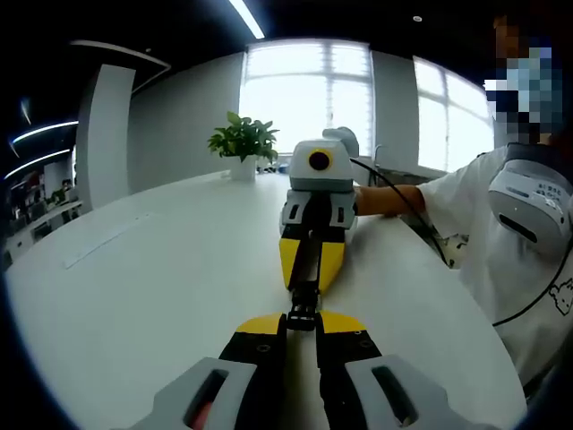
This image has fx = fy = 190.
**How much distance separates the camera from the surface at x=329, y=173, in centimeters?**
21.1 cm

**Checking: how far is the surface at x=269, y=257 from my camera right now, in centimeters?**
22.6 cm

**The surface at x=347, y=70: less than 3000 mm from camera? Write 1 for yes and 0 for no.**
1

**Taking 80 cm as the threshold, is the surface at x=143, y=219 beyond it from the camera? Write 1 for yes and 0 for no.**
0

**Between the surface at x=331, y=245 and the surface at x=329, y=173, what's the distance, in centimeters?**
8.7 cm

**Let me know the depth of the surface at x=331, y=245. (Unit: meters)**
0.176 m

